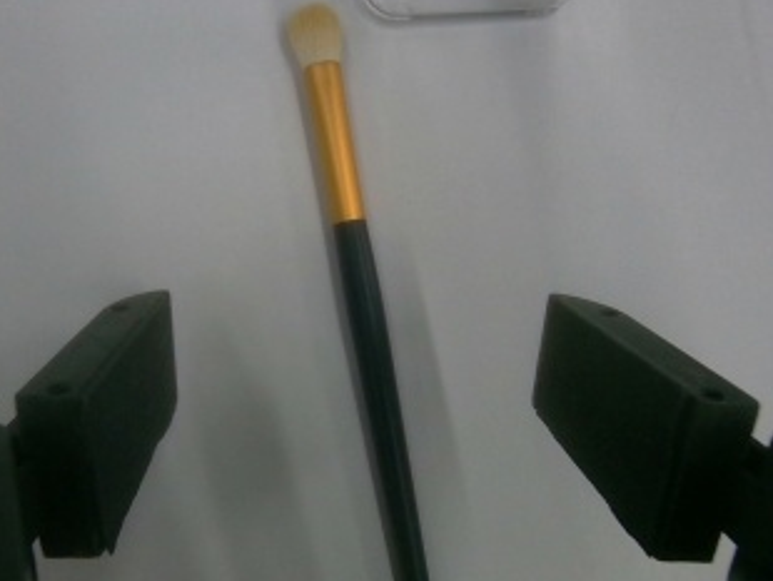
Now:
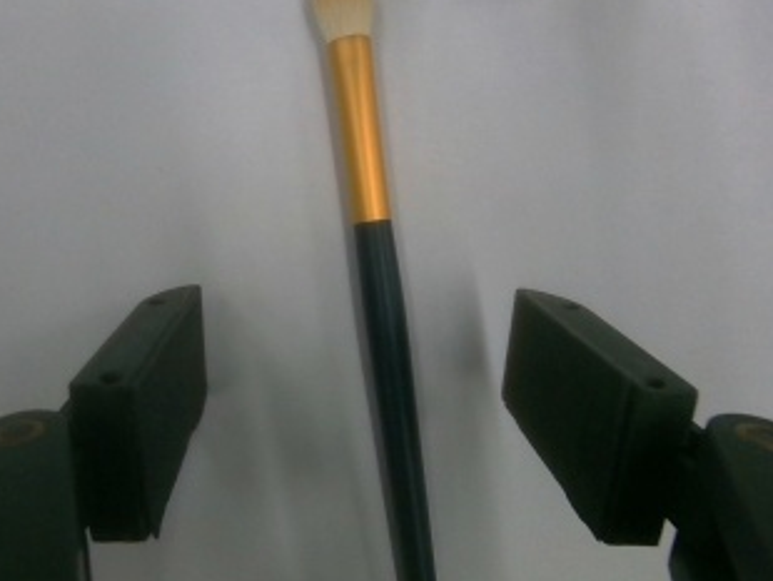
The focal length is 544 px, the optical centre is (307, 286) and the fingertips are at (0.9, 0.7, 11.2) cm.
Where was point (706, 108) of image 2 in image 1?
[611, 126]
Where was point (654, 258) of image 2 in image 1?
[583, 250]
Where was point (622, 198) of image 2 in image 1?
[552, 200]
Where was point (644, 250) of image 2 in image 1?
[574, 244]
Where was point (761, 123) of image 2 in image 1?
[654, 139]
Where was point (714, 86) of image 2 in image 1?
[615, 108]
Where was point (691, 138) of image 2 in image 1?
[602, 150]
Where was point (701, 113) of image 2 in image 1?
[608, 130]
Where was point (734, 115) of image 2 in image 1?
[633, 133]
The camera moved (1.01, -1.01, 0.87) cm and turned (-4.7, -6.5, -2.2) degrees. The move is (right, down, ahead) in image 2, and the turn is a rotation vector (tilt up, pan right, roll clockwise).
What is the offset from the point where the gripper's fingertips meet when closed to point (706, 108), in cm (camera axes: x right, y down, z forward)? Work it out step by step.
Match in image 1: (611, 126)
Lens distortion: small
Without the rotation = (611, 126) rotated by (4.7, 6.5, 2.2) degrees = (716, 76)
Parallax in y = 76 - 108 = -32 px
Pixels from centre = 76 - 286 = -210 px
Depth = (focal length * move down - pixels from centre * move ahead) / parallax = (544 * (-1.01) - (-210) * 0.87) / (-32) = (-549.44 - (-182.7)) / (-32) = -366.74 / (-32) = 11.5 cm
Right of the camera ~ 8.6 cm
Down from the camera ~ -3.8 cm
Offset = (right, down, depth) - fingertips = (8.6, -3.8, 11.5) - (0.9, 0.7, 11.2) = (7.7, -4.5, 0.3) cm
Between the fingers? no
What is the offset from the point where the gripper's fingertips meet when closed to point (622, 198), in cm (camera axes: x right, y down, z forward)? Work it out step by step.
Match in image 1: (552, 200)
Lens distortion: small
Without the rotation = (552, 200) rotated by (4.7, 6.5, 2.2) degrees = (640, 158)
Parallax in y = 158 - 198 = -40 px
Pixels from centre = 158 - 286 = -128 px
Depth = (focal length * move down - pixels from centre * move ahead) / parallax = (544 * (-1.01) - (-128) * 0.87) / (-40) = (-549.44 - (-111.36)) / (-40) = -438.08 / (-40) = 11.0 cm
Right of the camera = (x - centre x) * depth / focal length = (622 - 307) * 11.0 / 544 = 6.4 cm
Down from the camera = (y - centre y) * depth / focal length = (198 - 286) * 11.0 / 544 = -1.8 cm
Offset = (right, down, depth) - fingertips = (6.4, -1.8, 11.0) - (0.9, 0.7, 11.2) = (5.5, -2.5, -0.2) cm
Between the fingers? no
